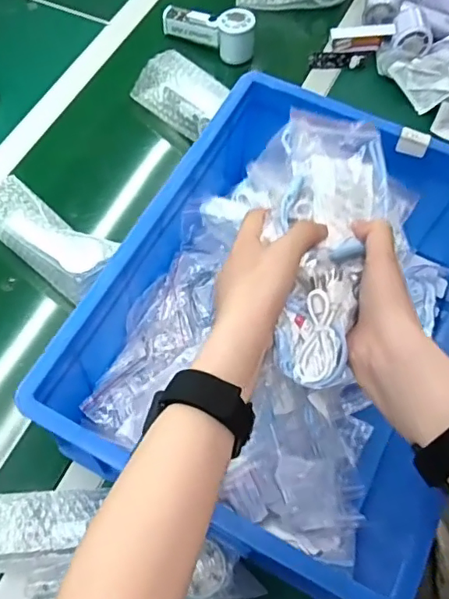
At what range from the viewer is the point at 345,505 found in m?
0.529

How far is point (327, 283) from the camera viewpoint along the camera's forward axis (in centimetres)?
35.5

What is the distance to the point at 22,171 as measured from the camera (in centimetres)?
75.9

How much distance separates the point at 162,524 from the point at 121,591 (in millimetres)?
38

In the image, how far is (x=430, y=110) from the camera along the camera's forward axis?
2.806 feet

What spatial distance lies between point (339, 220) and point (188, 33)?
2.081ft

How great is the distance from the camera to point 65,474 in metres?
0.535

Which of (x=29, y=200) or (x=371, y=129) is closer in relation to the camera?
(x=371, y=129)

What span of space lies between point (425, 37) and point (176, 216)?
559mm

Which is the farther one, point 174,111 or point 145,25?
point 145,25

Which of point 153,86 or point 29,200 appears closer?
point 29,200

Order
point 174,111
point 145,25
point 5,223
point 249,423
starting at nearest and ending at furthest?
1. point 249,423
2. point 5,223
3. point 174,111
4. point 145,25

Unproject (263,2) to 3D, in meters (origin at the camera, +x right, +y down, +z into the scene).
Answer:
(0.061, -0.496, 0.952)

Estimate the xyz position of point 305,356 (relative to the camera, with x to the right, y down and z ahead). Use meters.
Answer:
(0.054, 0.040, 0.362)

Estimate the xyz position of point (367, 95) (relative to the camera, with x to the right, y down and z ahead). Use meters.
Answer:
(0.226, -0.323, 0.908)

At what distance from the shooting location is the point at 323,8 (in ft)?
3.200

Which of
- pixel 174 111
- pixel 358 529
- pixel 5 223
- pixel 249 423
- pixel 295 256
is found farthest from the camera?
pixel 174 111

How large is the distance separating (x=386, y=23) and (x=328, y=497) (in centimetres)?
77.3

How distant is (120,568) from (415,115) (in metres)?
0.823

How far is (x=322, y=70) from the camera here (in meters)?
0.899

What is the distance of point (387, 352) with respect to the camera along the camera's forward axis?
1.142ft

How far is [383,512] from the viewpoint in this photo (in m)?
0.516

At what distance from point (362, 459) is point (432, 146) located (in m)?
0.342
